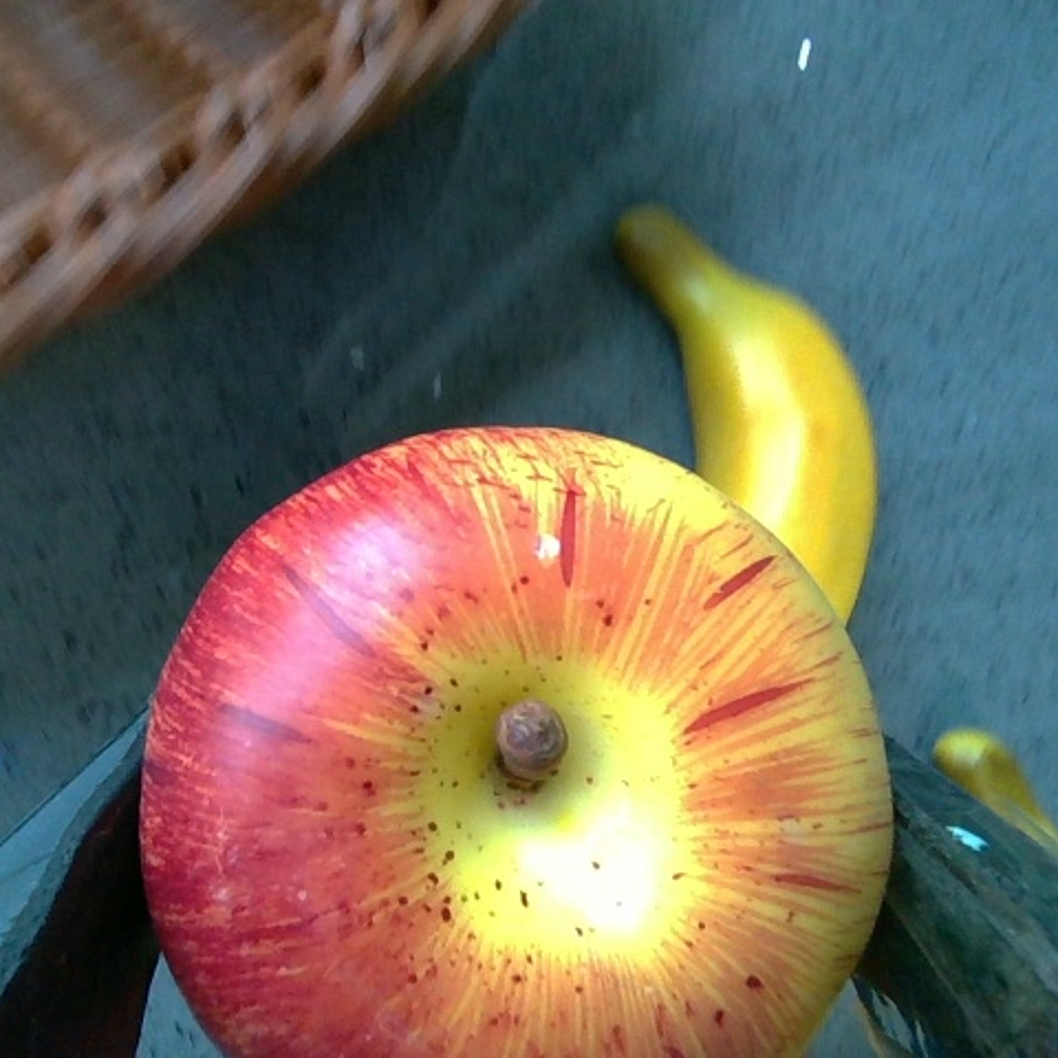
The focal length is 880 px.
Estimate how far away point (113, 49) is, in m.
0.187
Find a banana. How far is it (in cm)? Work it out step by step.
Position in the image: (783, 428)
Opposite edges: (715, 253), (847, 618)
Size in pixels = sqrt((847 - 715)^2 + (618 - 253)^2) = 388 px
Actual size: about 9.8 cm
Depth = focal length * actual size / size in pixels = 880 * 9.8 / 388 = 22.2 cm
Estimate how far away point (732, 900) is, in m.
0.068
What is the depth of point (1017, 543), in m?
0.247
